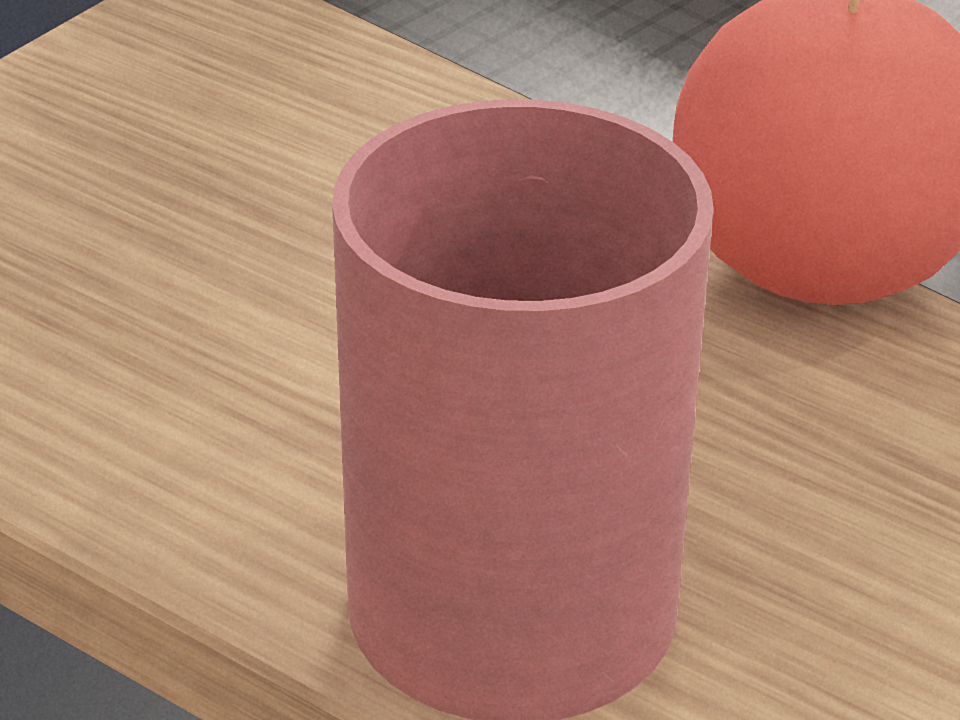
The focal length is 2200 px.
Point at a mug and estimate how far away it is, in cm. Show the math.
Location: (518, 405)
Edge pixels: (340, 409), (695, 409)
Size in pixels = 695 - 340 = 355 px
Physical size ~ 7.1 cm
Depth = focal length * physical size / size in pixels = 2200 * 7.1 / 355 = 44.0 cm
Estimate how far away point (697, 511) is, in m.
0.51
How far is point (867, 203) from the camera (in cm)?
53.0
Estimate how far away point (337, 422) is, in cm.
53.8
